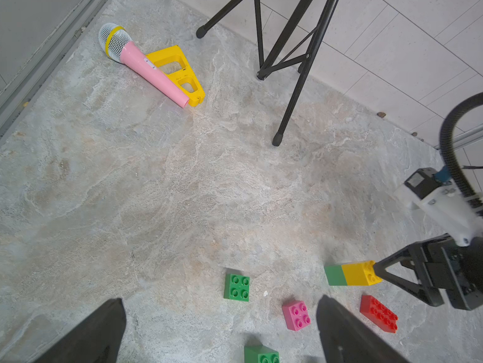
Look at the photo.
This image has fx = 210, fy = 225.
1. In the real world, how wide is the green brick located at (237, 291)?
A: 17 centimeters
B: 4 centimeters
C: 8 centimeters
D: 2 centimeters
B
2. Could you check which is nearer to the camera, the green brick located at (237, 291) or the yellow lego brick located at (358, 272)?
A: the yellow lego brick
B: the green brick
B
